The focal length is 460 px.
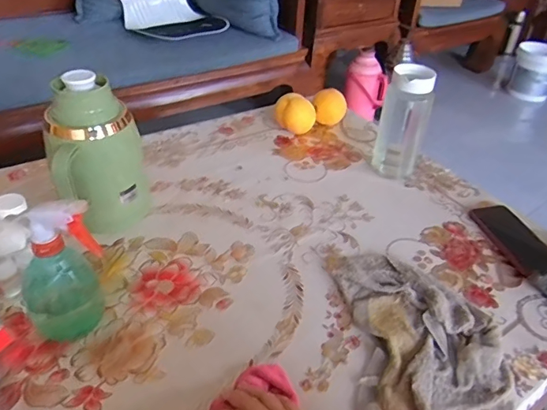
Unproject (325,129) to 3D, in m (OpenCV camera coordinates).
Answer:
(0.120, -0.172, 1.036)

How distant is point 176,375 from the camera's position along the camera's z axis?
544 mm

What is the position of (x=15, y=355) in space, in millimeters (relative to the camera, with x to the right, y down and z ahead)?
(-297, 174, 559)

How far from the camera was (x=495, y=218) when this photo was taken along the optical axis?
78.7cm

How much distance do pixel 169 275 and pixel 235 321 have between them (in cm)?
12.6

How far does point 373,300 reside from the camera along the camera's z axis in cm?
62.3

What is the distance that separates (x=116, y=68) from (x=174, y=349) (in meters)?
1.379

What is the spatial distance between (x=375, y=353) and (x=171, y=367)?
0.246 m

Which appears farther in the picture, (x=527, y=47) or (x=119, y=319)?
(x=527, y=47)

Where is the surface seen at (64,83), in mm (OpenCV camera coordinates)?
(-280, -163, 639)

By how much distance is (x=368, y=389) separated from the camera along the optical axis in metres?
0.533

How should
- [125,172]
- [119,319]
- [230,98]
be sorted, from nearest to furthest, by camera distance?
[119,319], [125,172], [230,98]

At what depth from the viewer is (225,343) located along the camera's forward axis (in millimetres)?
576

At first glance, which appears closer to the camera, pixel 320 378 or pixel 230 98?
pixel 320 378

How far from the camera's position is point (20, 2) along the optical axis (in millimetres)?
1766

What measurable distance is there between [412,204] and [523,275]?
222 mm

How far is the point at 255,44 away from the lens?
176.1 centimetres

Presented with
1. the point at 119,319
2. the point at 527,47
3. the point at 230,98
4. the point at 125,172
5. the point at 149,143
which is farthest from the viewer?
the point at 527,47

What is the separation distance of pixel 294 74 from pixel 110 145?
1.297m

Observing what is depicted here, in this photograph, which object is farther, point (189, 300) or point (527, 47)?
point (527, 47)

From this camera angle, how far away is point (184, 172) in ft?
2.867

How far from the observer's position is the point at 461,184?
0.868 metres

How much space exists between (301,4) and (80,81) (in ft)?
4.235
